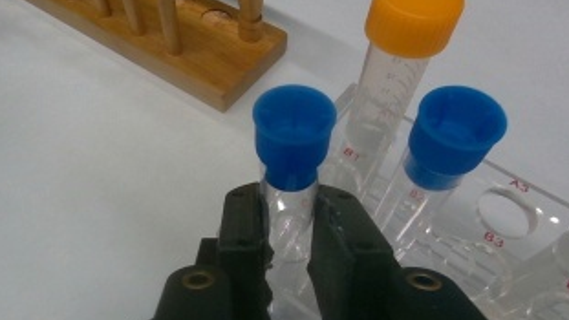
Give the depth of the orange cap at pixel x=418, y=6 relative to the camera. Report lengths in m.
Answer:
0.091 m
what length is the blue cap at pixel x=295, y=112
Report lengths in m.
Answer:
0.019 m
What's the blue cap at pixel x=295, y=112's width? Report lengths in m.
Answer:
0.012 m
